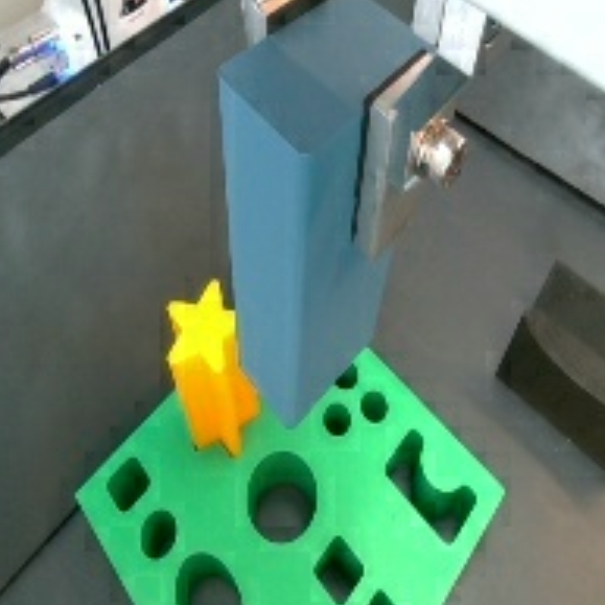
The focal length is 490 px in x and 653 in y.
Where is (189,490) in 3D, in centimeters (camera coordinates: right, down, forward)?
(-8.5, 10.6, 37.2)

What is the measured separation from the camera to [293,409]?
18.2cm

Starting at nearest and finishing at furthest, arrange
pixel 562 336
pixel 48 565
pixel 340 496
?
1. pixel 340 496
2. pixel 48 565
3. pixel 562 336

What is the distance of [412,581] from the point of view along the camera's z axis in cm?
34.2

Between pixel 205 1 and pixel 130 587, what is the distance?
15.29 inches

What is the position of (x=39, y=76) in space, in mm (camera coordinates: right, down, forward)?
(-335, -215, 611)

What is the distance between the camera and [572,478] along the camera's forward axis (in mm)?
425

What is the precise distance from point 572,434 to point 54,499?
0.44m

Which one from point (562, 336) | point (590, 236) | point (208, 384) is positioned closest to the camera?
point (208, 384)

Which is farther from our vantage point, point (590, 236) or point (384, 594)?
point (590, 236)

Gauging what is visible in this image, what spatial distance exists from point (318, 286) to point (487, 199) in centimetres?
48.9

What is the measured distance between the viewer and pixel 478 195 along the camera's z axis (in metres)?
0.58

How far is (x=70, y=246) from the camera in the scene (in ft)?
1.32

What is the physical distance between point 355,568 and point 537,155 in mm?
433

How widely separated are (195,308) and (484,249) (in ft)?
1.15

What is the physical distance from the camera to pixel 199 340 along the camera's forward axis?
0.31m

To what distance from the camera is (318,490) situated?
37.2 cm

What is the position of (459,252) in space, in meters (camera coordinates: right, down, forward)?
(0.172, -0.042, 0.538)

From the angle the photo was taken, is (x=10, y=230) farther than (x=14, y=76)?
No

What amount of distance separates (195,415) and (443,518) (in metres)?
0.21

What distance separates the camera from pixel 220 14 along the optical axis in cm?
46.9

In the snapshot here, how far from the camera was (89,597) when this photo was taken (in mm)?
385

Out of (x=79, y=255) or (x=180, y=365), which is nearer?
(x=180, y=365)
